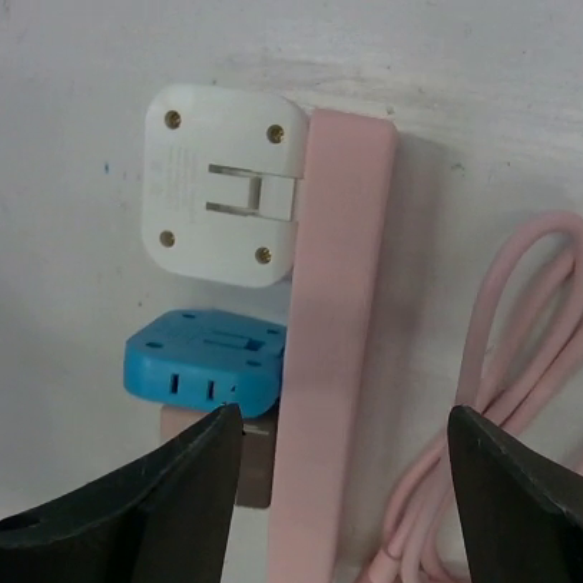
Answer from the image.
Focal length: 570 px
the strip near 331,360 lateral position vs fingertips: 0.5 cm left
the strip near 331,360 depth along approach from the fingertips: 4.1 cm
